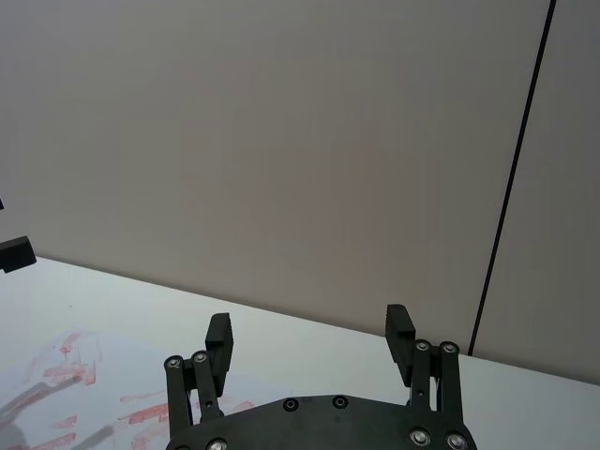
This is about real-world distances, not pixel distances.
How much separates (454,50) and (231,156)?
28.0 cm

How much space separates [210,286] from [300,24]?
0.359 m

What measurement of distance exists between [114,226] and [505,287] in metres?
0.538

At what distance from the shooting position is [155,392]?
1.183ft

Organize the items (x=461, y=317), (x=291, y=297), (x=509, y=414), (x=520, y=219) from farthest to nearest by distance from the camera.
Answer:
1. (x=291, y=297)
2. (x=461, y=317)
3. (x=520, y=219)
4. (x=509, y=414)

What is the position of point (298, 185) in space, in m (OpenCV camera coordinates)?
(-0.004, -0.050, 0.457)

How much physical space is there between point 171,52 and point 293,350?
1.291ft

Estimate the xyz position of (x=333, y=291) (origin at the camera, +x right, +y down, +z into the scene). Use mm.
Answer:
(41, 86, 482)

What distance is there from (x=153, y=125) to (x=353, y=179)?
0.277m

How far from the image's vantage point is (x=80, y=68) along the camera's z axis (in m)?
0.492

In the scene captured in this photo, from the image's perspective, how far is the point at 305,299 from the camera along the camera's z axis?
1.627ft

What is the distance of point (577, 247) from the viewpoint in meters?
0.395

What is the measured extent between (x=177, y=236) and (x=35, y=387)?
23.5cm

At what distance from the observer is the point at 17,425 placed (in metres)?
0.323

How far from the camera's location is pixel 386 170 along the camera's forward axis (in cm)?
42.6

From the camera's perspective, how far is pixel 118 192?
1.746ft

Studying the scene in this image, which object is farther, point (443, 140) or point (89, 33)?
point (89, 33)

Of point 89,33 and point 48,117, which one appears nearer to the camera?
point 89,33

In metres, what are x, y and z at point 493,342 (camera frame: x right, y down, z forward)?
(0.235, 0.144, 0.448)

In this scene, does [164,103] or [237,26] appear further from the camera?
[164,103]

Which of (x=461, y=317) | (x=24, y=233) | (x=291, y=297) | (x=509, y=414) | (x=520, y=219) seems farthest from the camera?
(x=24, y=233)

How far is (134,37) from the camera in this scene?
46.3 centimetres

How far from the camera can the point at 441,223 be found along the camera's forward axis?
0.426 meters
